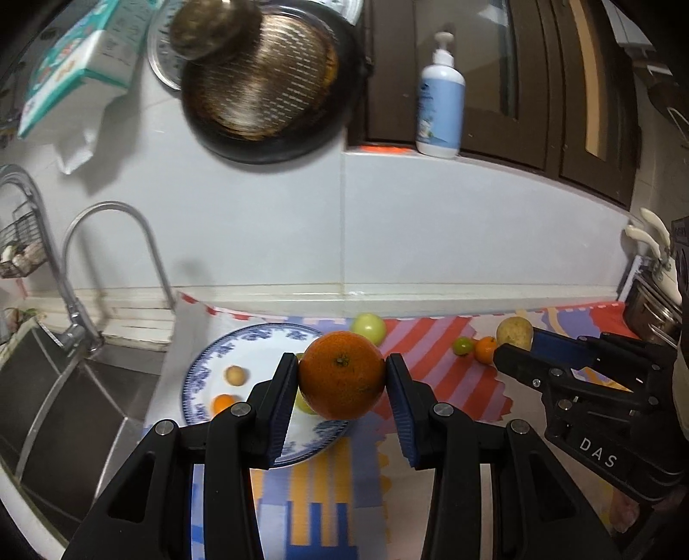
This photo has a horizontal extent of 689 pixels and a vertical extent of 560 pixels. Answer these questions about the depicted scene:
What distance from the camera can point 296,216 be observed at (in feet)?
1.078

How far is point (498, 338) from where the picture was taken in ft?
0.497

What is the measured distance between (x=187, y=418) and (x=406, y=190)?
1.239 feet

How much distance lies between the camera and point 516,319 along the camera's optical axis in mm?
145

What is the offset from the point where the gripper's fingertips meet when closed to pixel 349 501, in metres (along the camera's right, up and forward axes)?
(0.007, -0.154, 0.055)

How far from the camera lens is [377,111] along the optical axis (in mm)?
310

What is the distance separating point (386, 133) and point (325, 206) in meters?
0.148

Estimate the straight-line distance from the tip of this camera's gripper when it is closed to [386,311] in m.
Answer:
0.271

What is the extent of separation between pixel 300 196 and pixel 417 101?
225 millimetres

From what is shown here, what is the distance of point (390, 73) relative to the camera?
0.275m

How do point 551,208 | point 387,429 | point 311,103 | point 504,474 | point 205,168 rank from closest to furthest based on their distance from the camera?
point 504,474 < point 311,103 < point 387,429 < point 205,168 < point 551,208

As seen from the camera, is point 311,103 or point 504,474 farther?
point 311,103

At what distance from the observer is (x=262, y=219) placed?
329 millimetres

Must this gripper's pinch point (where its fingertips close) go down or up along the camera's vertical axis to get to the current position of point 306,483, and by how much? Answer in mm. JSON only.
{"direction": "down", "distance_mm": 144}

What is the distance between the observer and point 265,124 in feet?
0.751

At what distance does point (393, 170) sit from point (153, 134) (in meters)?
0.331

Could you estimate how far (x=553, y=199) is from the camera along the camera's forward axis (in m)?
0.302

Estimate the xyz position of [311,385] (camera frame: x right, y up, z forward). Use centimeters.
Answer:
(-1.3, -3.9, 10.7)

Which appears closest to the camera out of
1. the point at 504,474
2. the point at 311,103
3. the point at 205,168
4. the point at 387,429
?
the point at 504,474

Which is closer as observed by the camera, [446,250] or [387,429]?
[387,429]

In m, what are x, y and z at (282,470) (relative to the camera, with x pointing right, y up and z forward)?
(-0.057, -0.171, 0.209)

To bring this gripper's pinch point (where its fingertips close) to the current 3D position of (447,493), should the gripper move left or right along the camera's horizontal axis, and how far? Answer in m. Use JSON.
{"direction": "right", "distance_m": 0.025}

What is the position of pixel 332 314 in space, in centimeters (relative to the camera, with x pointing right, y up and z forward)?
(-1.4, -3.3, 39.4)

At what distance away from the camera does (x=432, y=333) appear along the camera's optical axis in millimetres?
378

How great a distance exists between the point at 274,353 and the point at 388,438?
0.605ft

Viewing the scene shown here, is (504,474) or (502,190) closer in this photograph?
(504,474)

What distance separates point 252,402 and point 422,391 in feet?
0.200
